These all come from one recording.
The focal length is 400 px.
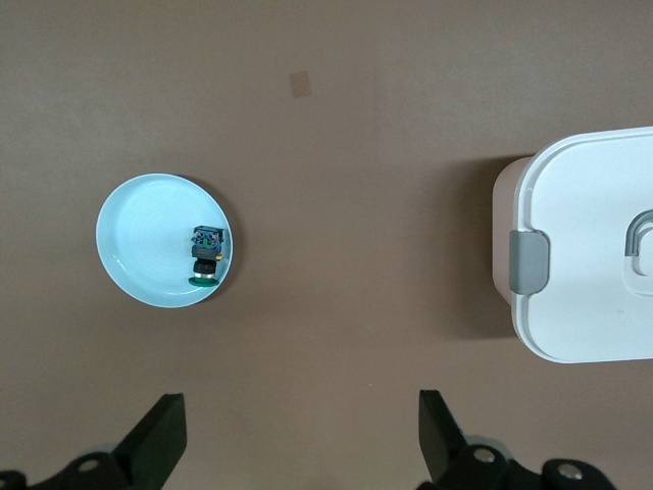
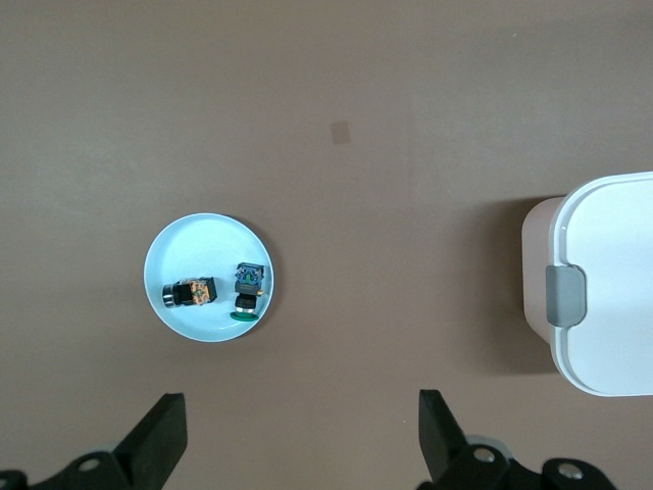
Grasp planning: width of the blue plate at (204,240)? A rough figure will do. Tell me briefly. Roughly 0.19 m.
